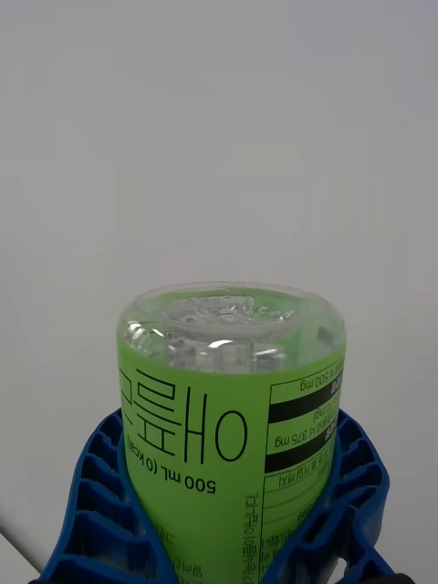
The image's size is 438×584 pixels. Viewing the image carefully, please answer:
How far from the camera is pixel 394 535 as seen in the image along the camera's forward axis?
23.0cm

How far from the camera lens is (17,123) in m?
0.30

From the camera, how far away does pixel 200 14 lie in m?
0.26

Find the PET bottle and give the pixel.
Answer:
(229,401)

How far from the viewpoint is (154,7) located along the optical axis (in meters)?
0.27
